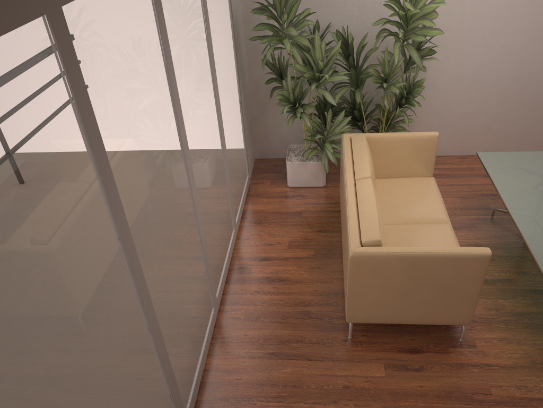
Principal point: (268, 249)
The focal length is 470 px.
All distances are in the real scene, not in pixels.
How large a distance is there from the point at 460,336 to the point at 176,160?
7.62ft

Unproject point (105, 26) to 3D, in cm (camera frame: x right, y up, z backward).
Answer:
(-62, 85, -179)

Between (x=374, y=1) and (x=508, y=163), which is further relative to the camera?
(x=374, y=1)

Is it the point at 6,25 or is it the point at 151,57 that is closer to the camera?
the point at 6,25

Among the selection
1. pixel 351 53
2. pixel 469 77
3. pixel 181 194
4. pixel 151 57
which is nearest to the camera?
pixel 151 57

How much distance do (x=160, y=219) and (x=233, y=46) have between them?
254cm

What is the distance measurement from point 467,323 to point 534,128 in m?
3.15

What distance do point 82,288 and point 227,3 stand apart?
3292mm

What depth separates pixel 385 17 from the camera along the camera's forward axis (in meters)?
4.66

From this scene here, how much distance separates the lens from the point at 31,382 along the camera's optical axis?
134cm

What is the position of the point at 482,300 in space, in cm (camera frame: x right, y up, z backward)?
(166, -39, -363)

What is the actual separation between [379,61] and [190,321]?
9.53 feet

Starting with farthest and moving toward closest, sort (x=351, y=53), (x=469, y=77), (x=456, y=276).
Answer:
1. (x=469, y=77)
2. (x=351, y=53)
3. (x=456, y=276)

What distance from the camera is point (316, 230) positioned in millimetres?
4507

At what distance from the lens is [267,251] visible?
4305 millimetres

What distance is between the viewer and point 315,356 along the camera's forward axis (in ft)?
10.9

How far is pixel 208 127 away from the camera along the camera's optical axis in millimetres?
3397

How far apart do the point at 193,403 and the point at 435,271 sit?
1757 millimetres

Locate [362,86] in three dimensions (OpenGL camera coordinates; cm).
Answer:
(94, 161, -465)

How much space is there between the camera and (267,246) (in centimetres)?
436

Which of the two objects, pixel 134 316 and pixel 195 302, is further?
pixel 195 302

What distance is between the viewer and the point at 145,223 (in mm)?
2195

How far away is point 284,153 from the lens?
5687 millimetres
